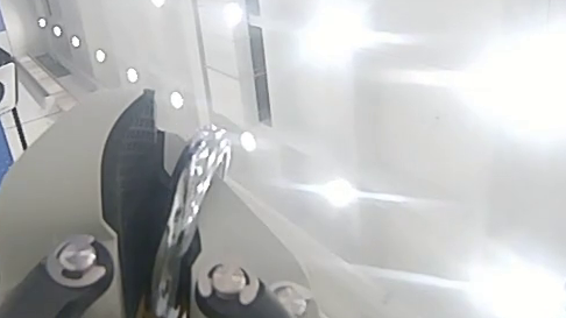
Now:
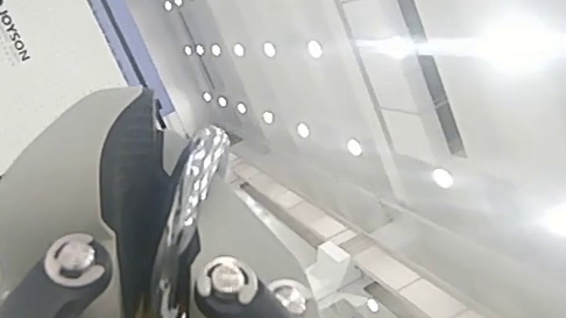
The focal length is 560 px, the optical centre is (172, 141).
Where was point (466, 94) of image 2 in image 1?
[282, 69]
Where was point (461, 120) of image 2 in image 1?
[273, 92]
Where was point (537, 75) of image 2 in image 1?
[342, 63]
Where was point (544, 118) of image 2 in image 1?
[339, 102]
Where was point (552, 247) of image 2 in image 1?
[323, 213]
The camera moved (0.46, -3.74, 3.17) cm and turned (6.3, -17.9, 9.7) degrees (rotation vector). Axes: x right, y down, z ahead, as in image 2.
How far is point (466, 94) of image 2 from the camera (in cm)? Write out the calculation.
Same point in image 1: (282, 69)
Lens distortion: small
Without the rotation = (282, 69) rotated by (-6.3, 17.9, -9.7) degrees = (469, 91)
Shift in x = 469 - 466 = 3 px, too small to triangulate
Estimated depth: about 495.4 cm
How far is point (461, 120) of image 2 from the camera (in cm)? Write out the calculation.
Same point in image 1: (273, 92)
Lens distortion: small
Without the rotation = (273, 92) rotated by (-6.3, 17.9, -9.7) degrees = (463, 118)
Shift in x = 463 - 461 = 2 px, too small to triangulate
Estimated depth: about 512.5 cm
